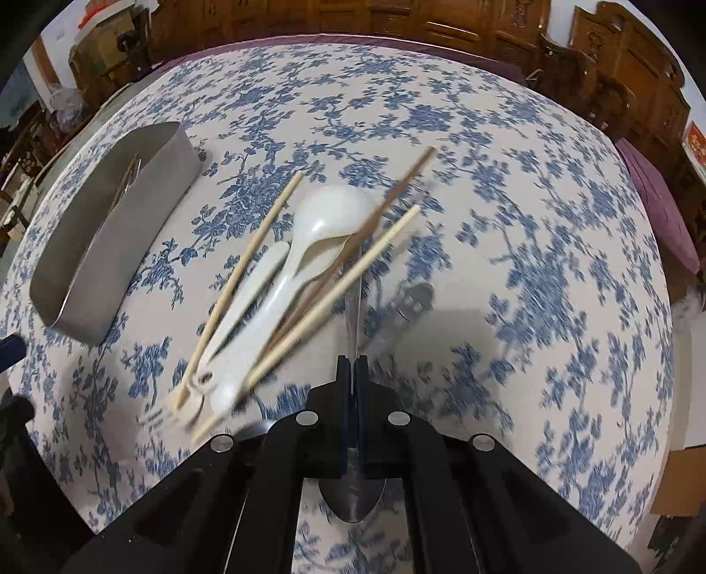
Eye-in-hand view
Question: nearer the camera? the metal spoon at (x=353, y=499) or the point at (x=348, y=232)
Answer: Going with the metal spoon at (x=353, y=499).

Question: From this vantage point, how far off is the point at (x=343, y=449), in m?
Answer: That's 0.068 m.

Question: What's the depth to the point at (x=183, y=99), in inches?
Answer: Its depth is about 11.8 in.

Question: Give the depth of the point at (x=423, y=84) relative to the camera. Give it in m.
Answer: Depth: 0.273 m.

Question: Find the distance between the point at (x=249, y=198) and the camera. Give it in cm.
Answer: Close to 19.6 cm.

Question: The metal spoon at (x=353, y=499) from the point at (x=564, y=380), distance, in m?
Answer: It comes to 0.156 m.

